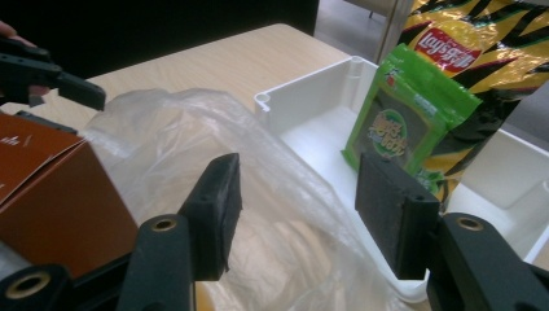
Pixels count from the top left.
Where along the depth axis is the spot at 294,271, counting from the camera? Round it. Say it as you would aloud.
twenty-seven centimetres
Next, the distance between the spot at 123,205 and the spot at 294,271. Round it. Say it as you would aloud.
seventeen centimetres
Depth reading at the spot at 152,13? Round it. Say it as you would aloud.
one hundred six centimetres
What depth does the camera see the spot at 247,25 at? Round it. Say it as you would aloud.
one hundred fifty centimetres
What's the distance to the spot at 420,145 from the camera position? Round it. Say it as you would aloud.
twenty-six centimetres
